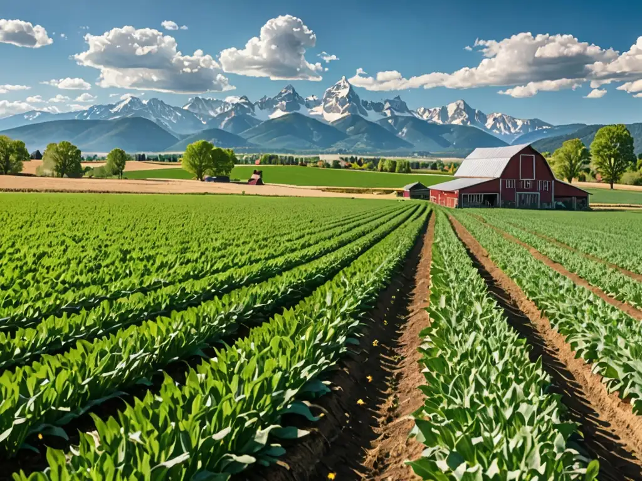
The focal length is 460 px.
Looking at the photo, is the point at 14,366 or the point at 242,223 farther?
the point at 242,223

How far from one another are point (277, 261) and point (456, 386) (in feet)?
38.0

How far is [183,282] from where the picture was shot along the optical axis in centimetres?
1203

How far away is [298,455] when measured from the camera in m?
5.06

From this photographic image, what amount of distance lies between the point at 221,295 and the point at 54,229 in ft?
54.5

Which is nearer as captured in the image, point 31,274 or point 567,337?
point 567,337

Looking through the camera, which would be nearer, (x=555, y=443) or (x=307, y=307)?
(x=555, y=443)

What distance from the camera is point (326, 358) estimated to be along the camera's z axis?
24.1 feet

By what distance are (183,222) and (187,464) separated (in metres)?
29.1

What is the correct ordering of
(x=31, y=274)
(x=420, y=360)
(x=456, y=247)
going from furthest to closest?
(x=456, y=247) > (x=31, y=274) > (x=420, y=360)

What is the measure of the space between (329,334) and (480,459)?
3686 millimetres

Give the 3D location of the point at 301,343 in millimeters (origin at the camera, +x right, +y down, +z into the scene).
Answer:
(-280, 1509, 6789)

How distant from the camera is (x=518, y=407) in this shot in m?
4.74

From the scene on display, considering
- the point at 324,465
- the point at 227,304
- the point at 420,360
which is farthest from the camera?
the point at 227,304

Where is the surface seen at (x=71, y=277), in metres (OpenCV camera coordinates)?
(-6.71, 1.00, 12.46)

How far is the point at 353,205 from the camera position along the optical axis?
66.5 m

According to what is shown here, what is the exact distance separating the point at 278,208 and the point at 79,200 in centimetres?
2165

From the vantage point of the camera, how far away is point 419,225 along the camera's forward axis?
121ft

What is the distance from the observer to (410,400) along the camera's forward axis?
705 cm

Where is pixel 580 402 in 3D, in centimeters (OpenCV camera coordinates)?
(425, 265, 760)

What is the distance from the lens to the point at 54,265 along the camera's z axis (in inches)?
566

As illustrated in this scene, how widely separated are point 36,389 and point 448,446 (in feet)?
15.0

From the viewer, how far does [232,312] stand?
9234 mm
